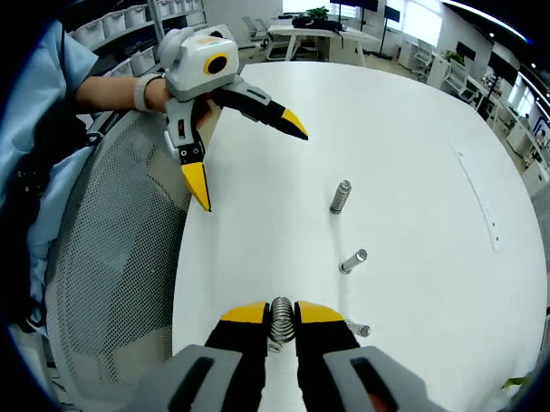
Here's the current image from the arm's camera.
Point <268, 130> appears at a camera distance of 14in.
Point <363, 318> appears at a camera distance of 7in.
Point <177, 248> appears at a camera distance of 11in.
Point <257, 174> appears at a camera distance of 12in.
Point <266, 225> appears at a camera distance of 10in.
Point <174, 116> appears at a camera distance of 7in.
